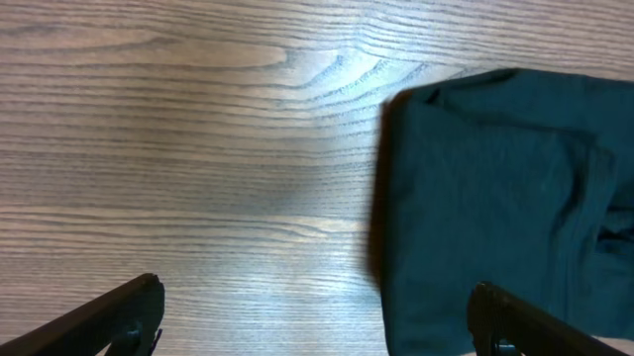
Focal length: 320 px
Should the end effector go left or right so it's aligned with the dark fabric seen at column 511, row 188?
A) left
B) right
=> B
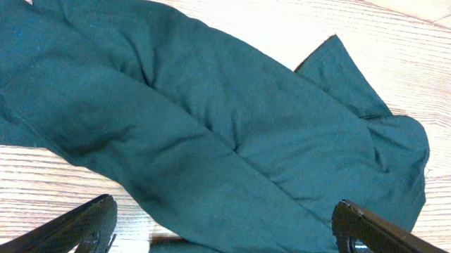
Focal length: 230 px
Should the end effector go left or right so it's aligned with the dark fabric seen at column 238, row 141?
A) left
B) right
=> B
